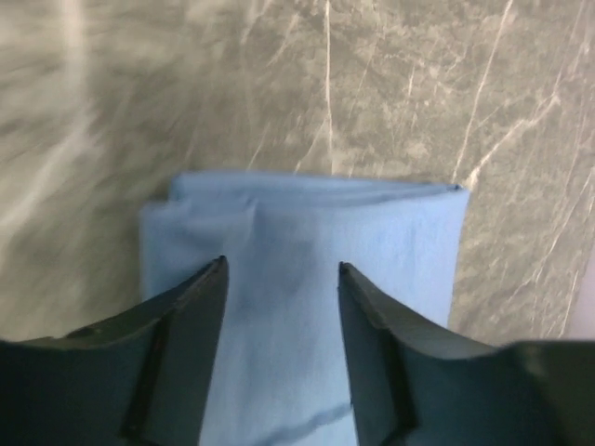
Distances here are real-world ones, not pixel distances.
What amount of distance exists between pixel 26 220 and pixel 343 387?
0.177m

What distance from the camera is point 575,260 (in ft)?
1.594

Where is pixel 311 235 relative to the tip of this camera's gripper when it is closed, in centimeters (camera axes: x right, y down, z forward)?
(1.4, -1.3, 2.8)

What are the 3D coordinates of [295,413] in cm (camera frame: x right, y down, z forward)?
(-0.1, 10.2, 19.5)

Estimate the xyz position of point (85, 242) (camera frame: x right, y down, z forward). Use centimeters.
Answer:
(-8.0, 0.6, 13.6)

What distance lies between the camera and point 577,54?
33.9 cm

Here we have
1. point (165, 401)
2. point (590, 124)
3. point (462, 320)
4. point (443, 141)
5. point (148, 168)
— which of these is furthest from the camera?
point (590, 124)

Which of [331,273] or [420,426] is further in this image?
[331,273]

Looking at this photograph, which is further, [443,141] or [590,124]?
[590,124]

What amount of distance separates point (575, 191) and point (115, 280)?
1.617 ft

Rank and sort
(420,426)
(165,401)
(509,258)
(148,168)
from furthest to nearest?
(509,258) → (148,168) → (165,401) → (420,426)

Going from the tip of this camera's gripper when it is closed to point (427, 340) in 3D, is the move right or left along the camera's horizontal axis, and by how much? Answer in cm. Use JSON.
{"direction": "right", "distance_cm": 3.2}

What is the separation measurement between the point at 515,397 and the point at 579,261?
594 millimetres

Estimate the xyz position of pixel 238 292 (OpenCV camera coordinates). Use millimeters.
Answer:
(-26, 30, 163)

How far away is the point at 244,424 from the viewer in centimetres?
17.7

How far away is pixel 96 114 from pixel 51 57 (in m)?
0.021

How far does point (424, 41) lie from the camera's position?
0.216m

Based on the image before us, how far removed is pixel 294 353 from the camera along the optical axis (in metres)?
0.185

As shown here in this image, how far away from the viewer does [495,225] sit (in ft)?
1.065

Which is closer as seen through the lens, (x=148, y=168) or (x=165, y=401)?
(x=165, y=401)

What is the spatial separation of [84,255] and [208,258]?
0.046 metres

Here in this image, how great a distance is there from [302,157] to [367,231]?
0.054 m

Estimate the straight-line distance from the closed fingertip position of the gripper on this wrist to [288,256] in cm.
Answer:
2.4

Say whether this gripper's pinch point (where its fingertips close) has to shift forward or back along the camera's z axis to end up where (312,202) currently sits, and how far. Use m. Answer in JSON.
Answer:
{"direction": "forward", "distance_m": 0.028}

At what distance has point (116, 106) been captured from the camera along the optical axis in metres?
0.132

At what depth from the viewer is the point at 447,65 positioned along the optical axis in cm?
23.4

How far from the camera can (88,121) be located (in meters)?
0.128
